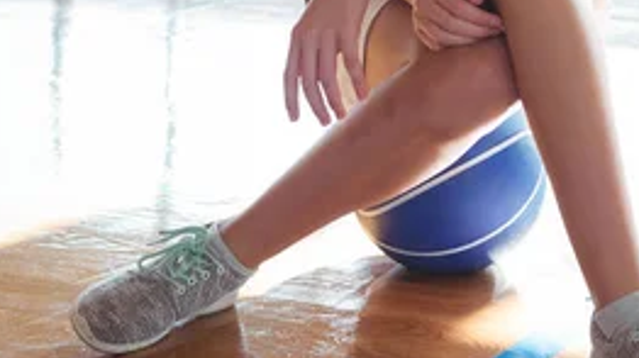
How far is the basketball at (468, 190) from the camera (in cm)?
193.0
